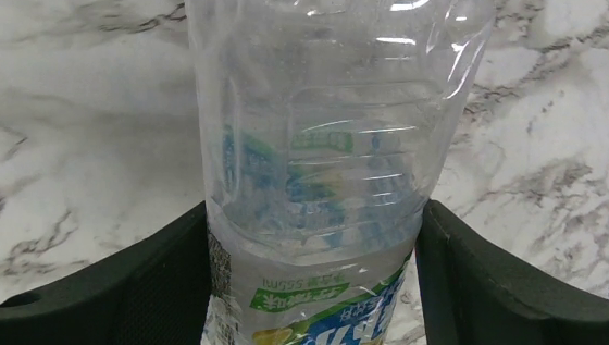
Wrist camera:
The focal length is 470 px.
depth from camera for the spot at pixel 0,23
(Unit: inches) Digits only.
6.6
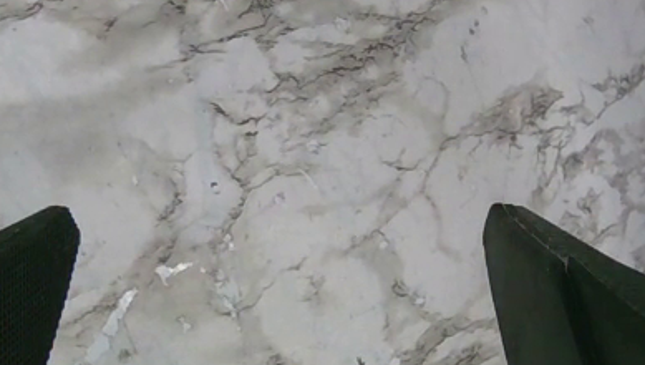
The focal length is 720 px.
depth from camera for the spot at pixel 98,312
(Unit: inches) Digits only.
12.0
